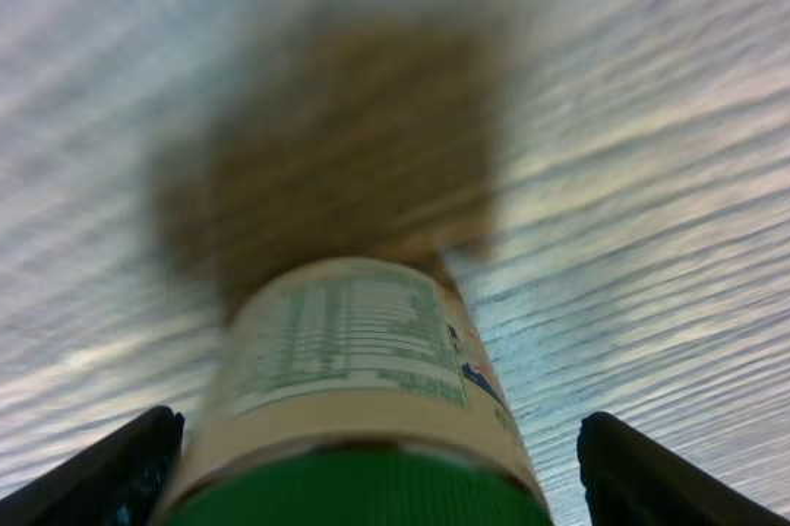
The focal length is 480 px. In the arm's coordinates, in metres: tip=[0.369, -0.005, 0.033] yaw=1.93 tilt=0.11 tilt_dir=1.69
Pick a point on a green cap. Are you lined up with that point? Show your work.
Green cap: pixel (344, 488)
Going straight down, the gripper lands at: (379, 331)
Error right in the image ≈ -0.009 m
Error up in the image ≈ 0.022 m (measured in the arm's xy plane; from this camera angle, the point appears below the landing spot)
Image right, in the arm's axes = (cos(yaw), sin(yaw)) = (cos(1.93), sin(1.93)) = (-0.352, 0.936)
Image up, in the arm's axes = (-sin(yaw), cos(yaw)) = (-0.936, -0.352)
Move = error right × image right + error up × image up = -0.009 × (-0.352, 0.936) + 0.022 × (-0.936, -0.352) = (-0.017, -0.016) m
New position = tip + move = (0.369, -0.005) + (-0.017, -0.016) = (0.352, -0.021) m
Length of the move = √((-0.017)² + (-0.016)²) = 0.023 m
Lined up (within 0.02 m)? 0.023 ≥ 0.02, so no
